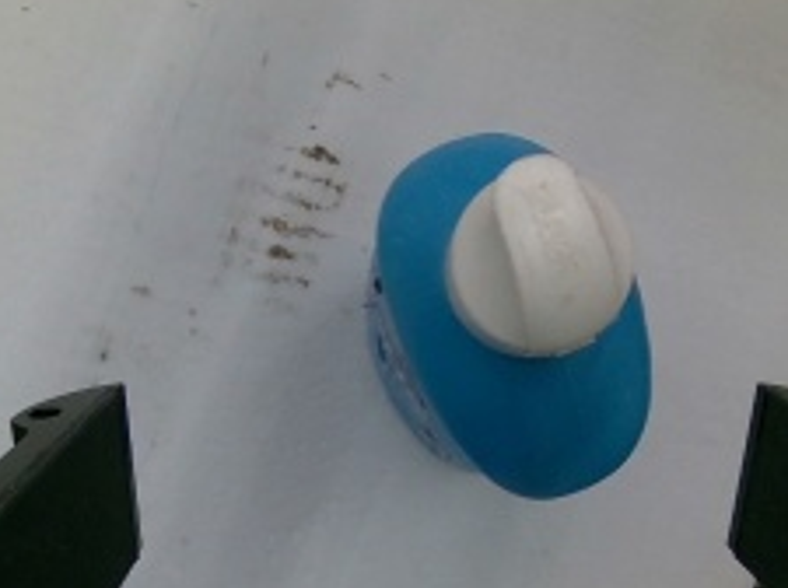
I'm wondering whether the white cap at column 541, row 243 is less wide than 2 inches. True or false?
true
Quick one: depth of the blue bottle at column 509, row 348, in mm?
approximately 137 millimetres
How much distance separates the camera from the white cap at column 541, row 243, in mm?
approximately 125 millimetres
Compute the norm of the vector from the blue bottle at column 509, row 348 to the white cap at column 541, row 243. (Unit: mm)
approximately 20 millimetres
